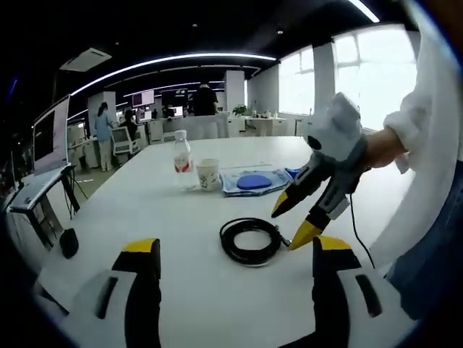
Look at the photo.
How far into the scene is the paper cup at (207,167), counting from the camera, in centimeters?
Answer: 39.9 cm
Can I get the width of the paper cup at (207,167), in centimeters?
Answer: 5.4 cm
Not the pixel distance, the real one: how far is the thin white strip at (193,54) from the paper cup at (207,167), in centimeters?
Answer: 437.7 cm
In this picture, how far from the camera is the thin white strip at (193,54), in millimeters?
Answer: 3148 mm
